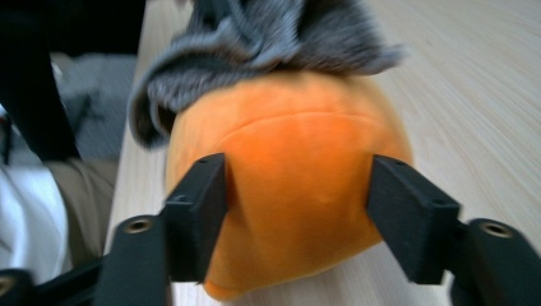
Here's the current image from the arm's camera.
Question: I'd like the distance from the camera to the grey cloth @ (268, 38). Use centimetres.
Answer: About 10.1 cm.

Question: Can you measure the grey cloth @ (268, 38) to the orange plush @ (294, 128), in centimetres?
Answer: About 3.7 cm.

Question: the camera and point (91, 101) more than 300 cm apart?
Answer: Nope.

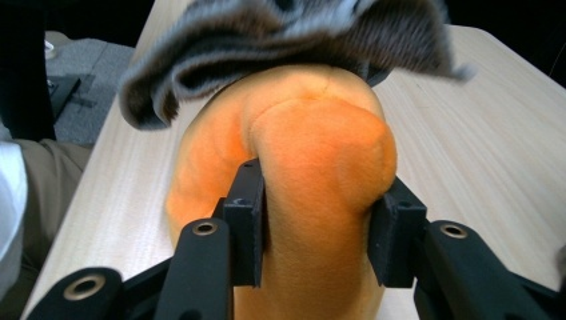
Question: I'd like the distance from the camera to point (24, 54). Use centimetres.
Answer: About 36.5 cm.

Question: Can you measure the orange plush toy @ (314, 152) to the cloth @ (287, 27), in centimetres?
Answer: About 5.5 cm.

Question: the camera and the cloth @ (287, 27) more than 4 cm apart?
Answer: Yep.

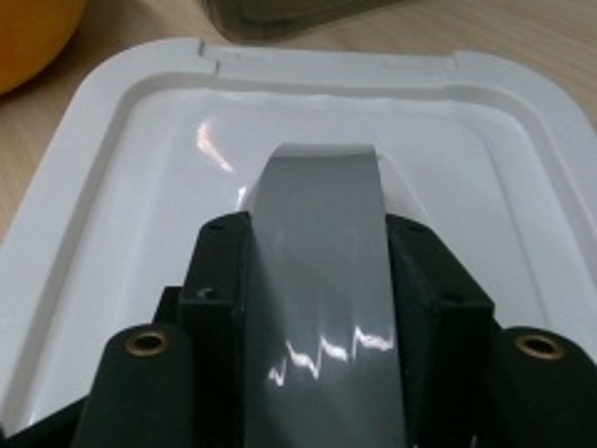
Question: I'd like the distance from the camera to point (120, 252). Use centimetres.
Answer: About 14.3 cm.

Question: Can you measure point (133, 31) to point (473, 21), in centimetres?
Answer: About 16.2 cm.

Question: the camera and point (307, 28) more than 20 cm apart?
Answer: Yep.

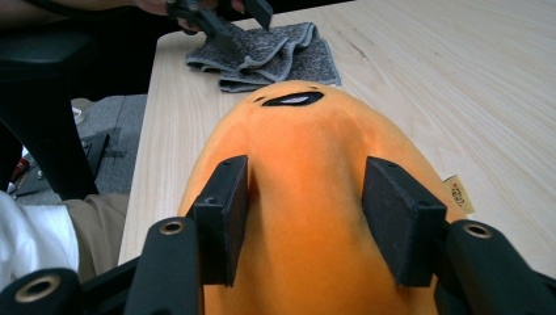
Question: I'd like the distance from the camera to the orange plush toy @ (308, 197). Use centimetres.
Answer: About 9.4 cm.

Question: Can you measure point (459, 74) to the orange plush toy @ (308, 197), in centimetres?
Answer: About 29.9 cm.

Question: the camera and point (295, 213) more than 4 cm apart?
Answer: Yep.

